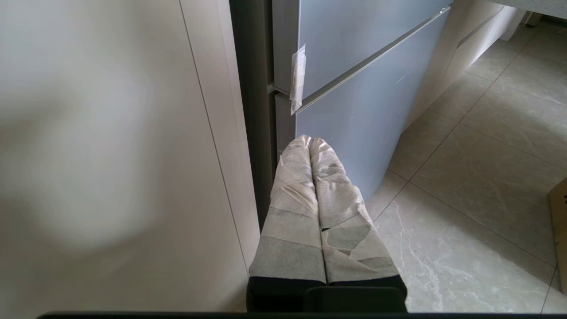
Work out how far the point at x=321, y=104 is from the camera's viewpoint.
47.1 centimetres

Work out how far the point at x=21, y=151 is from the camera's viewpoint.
24.8 centimetres

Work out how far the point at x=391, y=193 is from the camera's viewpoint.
126.4 centimetres

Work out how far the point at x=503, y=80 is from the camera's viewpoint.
183.3 centimetres

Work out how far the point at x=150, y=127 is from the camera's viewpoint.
33.4 centimetres

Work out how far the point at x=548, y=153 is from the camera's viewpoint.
140.6 centimetres

